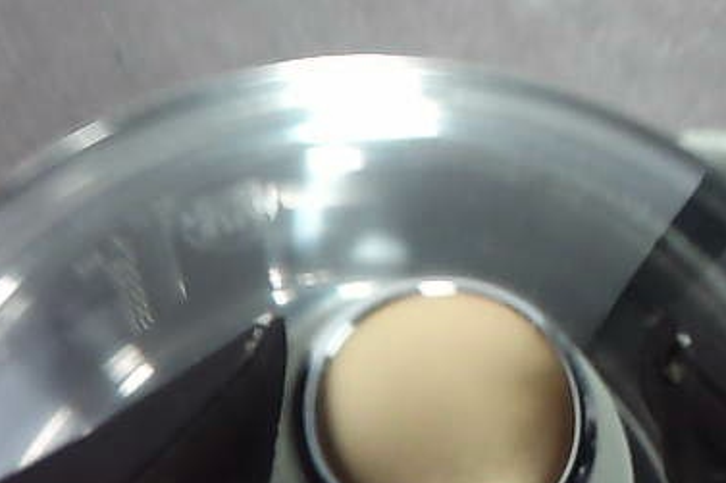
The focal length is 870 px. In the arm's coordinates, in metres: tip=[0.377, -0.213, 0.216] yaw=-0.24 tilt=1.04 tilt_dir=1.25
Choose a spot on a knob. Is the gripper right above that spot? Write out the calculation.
Knob: at (447, 416)
Where the gripper would land: (464, 350)
Offset right in the picture ≈ -0.002 m
Offset up in the picture ≈ -0.011 m
Picture right, in the arm's axes = (cos(yaw), sin(yaw)) = (cos(-0.24), sin(-0.24)) = (0.971, -0.238)
Picture up, in the arm's axes = (-sin(yaw), cos(yaw)) = (0.238, 0.971)
Move = offset right * picture right + offset up * picture up = -0.002 * (0.971, -0.238) + (-0.011) * (0.238, 0.971) = (-0.005, -0.010) m
Goal = tip + move = (0.377, -0.213) + (-0.005, -0.010) = (0.372, -0.223) m
Length of the move = sqrt((-0.005)^2 + (-0.010)^2) = 0.011 m
Lined up (within 0.02 m)? 0.011 < 0.02, so yes
